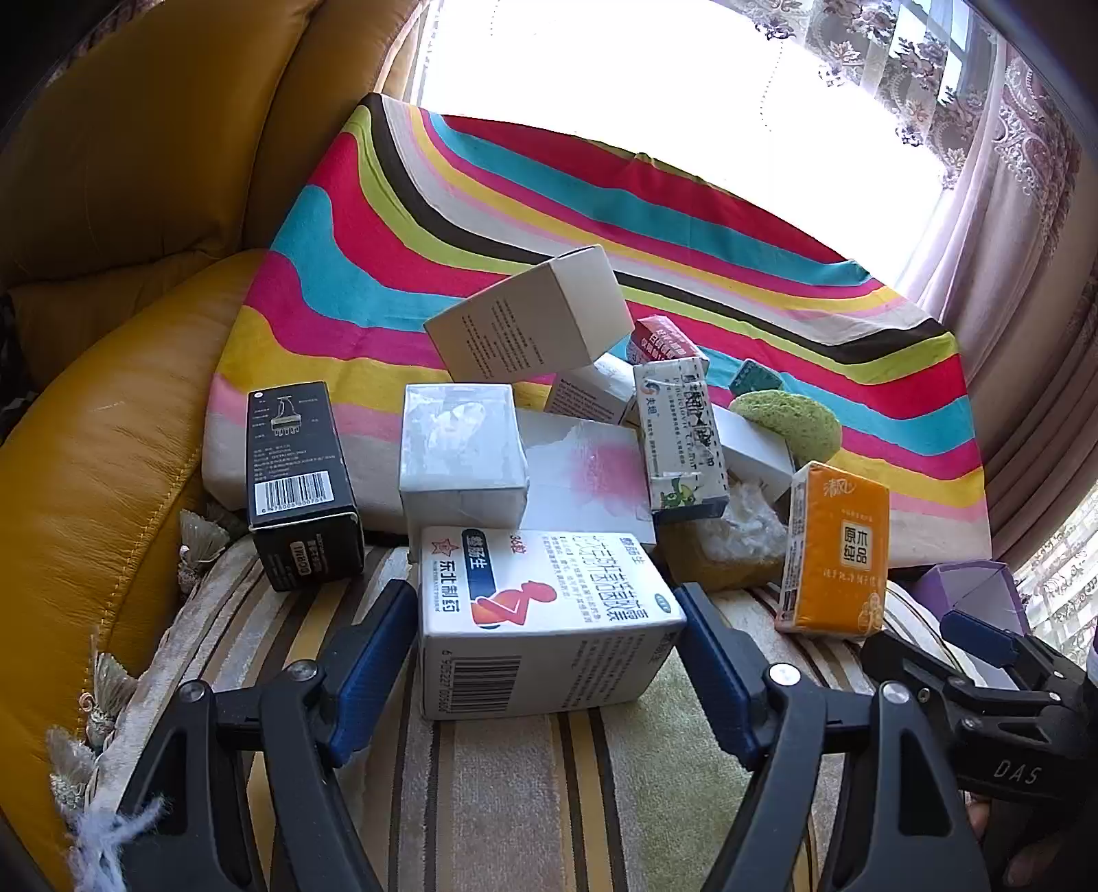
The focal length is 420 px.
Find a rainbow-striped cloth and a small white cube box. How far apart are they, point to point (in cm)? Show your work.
Rainbow-striped cloth: pixel (417, 208), depth ~ 36.0 cm
Small white cube box: pixel (463, 460), depth ~ 10.9 cm
Offset in the image plane ~ 28.9 cm
Depth offset = 36.0 - 10.9 = 25.1 cm
Total distance = sqrt(offset in the image plane**2 + depth offset**2) = sqrt(28.9**2 + 25.1**2) = 38.3 cm
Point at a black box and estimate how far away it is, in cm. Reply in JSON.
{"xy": [302, 515], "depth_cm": 11.8}
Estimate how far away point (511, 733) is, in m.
0.100
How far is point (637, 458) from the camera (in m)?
0.186
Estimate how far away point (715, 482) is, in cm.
16.0
